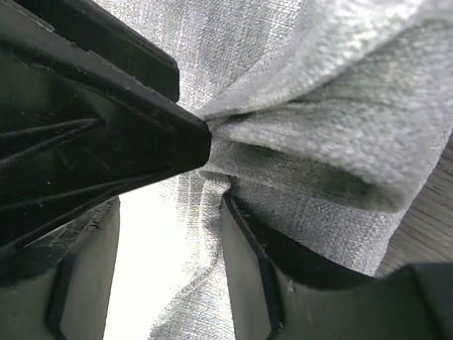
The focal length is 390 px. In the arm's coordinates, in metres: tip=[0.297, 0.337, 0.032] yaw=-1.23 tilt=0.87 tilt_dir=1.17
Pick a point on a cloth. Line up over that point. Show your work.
Cloth: pixel (329, 41)
Going straight down, the gripper lands at: (184, 196)
Offset right in the picture ~ 0.059 m
Offset up in the picture ~ 0.063 m
Picture right, in the arm's axes = (cos(yaw), sin(yaw)) = (cos(-1.23), sin(-1.23)) = (0.334, -0.942)
Picture up, in the arm's axes = (-sin(yaw), cos(yaw)) = (0.942, 0.334)
Move = offset right * picture right + offset up * picture up = 0.059 * (0.334, -0.942) + 0.063 * (0.942, 0.334) = (0.079, -0.035) m
Target = tip + move = (0.297, 0.337) + (0.079, -0.035) = (0.376, 0.302) m
Distance to move = sqrt(0.079**2 + (-0.035)**2) = 0.086 m
Lined up already (within 0.02 m)? 0.086 >= 0.02, so no
